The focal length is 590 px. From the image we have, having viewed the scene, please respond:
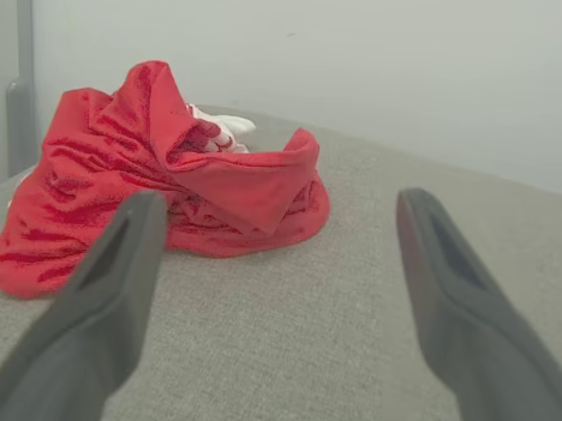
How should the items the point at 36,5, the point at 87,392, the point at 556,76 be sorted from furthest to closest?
the point at 36,5 → the point at 556,76 → the point at 87,392

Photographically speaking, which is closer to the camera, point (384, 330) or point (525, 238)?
point (384, 330)

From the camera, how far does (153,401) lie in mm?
273

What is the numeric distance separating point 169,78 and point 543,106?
0.48 m

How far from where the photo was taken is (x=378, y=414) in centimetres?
27.6

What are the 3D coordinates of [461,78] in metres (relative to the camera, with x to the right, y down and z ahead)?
(0.213, -0.156, 0.675)

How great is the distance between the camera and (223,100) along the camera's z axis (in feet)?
2.61

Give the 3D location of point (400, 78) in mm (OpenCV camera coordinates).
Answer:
(145, -161, 700)

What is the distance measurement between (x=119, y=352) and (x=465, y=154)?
68.3cm

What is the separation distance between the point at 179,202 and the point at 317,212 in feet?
0.33

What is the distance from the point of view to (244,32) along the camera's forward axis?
745mm

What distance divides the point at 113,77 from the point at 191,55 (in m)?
0.13

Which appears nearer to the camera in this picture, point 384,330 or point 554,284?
point 384,330

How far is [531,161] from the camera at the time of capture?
0.69m

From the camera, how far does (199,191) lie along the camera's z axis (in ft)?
1.05

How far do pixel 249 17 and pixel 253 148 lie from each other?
30.1 cm

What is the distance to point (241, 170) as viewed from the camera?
0.31 meters

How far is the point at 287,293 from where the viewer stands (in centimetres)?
33.9

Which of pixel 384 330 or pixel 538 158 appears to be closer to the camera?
pixel 384 330

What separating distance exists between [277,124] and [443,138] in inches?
9.53

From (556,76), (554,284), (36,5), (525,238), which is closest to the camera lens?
(554,284)

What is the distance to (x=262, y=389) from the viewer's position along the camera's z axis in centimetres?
28.2

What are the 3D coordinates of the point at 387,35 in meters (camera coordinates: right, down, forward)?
(0.127, -0.210, 0.683)
